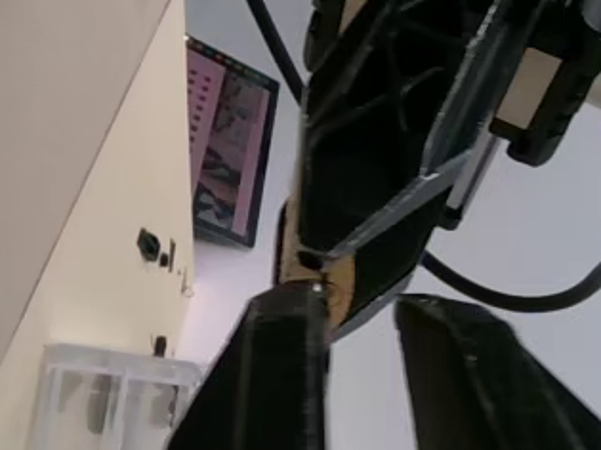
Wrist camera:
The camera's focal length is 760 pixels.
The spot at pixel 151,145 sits 58.1 centimetres from the camera.
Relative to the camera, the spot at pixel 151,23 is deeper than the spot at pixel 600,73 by 37.2 centimetres.
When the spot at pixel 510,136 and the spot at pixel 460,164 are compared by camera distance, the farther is the spot at pixel 510,136.
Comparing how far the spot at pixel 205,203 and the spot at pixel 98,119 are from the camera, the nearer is the spot at pixel 98,119.
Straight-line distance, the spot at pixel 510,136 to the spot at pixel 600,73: 2.4 centimetres.
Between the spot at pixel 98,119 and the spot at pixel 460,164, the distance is 35.5 centimetres.
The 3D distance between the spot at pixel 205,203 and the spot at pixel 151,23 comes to 37.2 centimetres.
